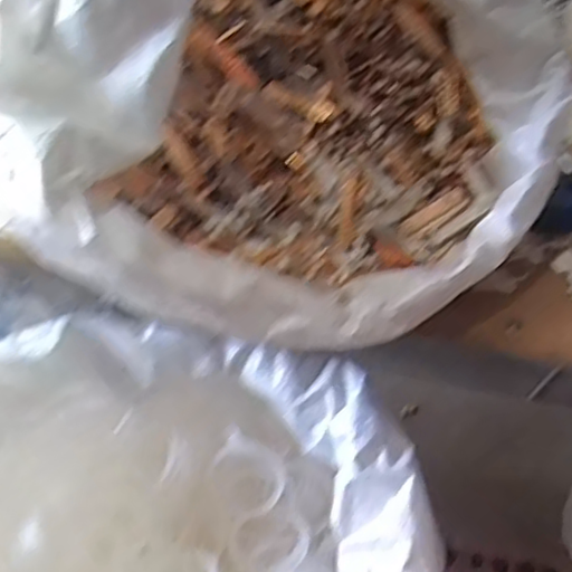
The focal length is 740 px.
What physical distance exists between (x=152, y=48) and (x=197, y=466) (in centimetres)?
32.1

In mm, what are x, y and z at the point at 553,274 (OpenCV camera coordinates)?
(190, -9, 519)

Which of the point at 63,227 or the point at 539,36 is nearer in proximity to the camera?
the point at 63,227

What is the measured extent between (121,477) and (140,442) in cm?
2.9

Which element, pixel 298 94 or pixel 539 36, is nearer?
pixel 539 36

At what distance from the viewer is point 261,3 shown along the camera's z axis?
59.2 centimetres

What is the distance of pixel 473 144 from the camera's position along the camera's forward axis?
567 mm

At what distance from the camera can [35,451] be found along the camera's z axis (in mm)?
564

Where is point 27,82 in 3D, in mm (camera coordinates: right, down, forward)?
(-147, -116, 428)

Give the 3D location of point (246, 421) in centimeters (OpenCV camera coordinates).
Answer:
(-3.1, 11.0, 61.0)

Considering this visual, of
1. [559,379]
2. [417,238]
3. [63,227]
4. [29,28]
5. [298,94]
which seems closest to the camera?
[63,227]

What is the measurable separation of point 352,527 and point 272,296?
19.4 centimetres

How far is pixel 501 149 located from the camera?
0.541 metres

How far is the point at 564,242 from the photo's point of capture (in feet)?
1.816

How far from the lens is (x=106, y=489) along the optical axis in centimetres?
57.5

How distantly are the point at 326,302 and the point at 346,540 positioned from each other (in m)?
0.181

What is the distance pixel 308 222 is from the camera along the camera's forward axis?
529 mm

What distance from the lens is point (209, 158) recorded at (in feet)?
1.744

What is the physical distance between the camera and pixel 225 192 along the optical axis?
526mm

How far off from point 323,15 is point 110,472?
1.307 feet

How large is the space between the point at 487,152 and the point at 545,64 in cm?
7.5

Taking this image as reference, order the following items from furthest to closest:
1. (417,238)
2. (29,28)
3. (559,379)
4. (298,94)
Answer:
(298,94)
(417,238)
(559,379)
(29,28)
